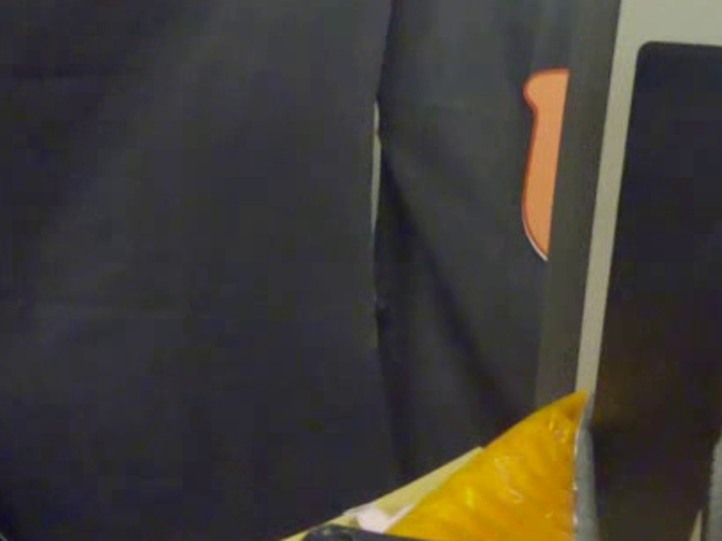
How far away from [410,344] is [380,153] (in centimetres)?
20.1

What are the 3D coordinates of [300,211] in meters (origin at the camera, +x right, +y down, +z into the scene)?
(-0.060, -0.060, 0.549)

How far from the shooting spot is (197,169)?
559mm

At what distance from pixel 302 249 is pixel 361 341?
0.383ft

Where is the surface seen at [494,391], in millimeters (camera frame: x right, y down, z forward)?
(111, 123, 492)

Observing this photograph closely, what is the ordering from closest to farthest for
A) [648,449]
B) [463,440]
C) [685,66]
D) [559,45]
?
1. [685,66]
2. [648,449]
3. [559,45]
4. [463,440]

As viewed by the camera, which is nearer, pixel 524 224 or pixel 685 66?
pixel 685 66

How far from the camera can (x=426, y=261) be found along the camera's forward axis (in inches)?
19.67

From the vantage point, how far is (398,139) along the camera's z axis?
19.21 inches

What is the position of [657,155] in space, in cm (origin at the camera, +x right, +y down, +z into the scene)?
(5.8, -2.6, 9.8)

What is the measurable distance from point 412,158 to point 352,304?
0.179 m

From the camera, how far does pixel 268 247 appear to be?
0.561 meters

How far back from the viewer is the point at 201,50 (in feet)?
1.783

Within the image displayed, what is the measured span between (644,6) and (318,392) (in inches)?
21.11

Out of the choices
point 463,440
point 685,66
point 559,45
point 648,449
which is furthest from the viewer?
point 463,440

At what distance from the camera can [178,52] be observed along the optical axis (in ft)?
1.723

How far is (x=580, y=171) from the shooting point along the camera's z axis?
14.1 centimetres

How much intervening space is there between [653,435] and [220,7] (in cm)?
57.9

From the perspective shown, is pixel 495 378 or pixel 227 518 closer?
pixel 495 378

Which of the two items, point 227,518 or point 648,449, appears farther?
point 227,518

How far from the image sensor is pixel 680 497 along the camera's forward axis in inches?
4.51

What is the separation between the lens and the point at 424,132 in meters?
0.471

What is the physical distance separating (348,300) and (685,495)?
46.6cm
